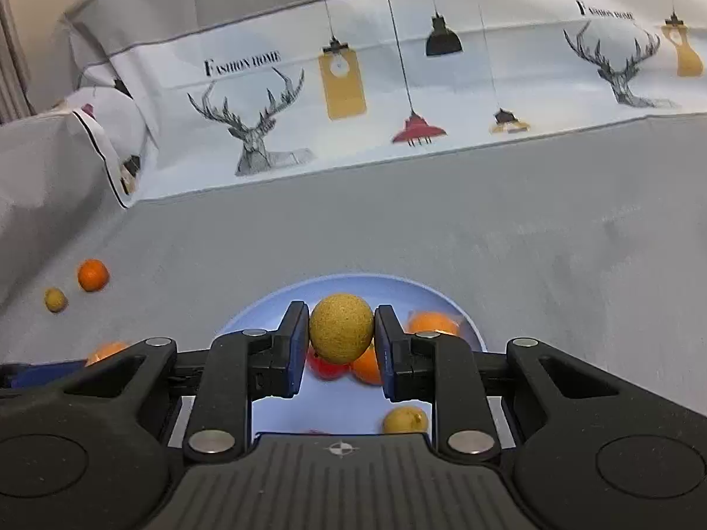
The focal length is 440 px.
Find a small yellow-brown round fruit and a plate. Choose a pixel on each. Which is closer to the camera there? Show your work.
Small yellow-brown round fruit: at (341, 319), depth: about 13.0 cm
Plate: at (338, 407), depth: about 27.5 cm
Depths: 13.0 < 27.5
Closer: small yellow-brown round fruit
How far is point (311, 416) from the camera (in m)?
0.272
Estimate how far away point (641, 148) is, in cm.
48.9
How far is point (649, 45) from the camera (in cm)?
57.6
